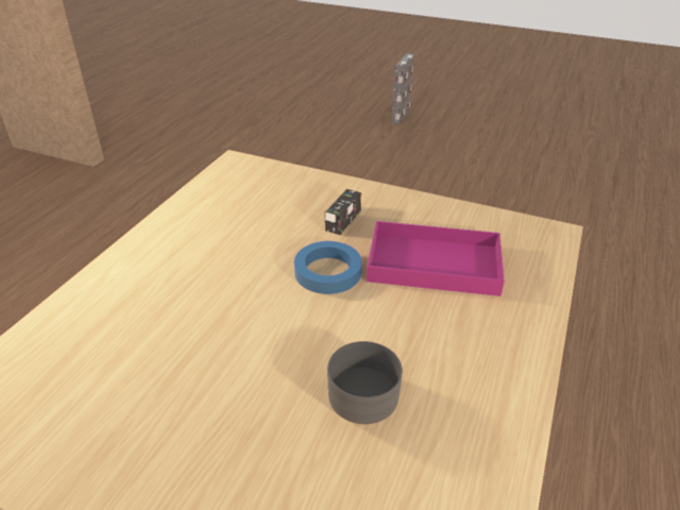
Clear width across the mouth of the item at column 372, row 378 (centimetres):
9
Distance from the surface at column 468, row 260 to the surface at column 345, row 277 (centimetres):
22
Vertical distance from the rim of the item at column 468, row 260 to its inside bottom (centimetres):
3
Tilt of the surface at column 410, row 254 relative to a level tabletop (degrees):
0
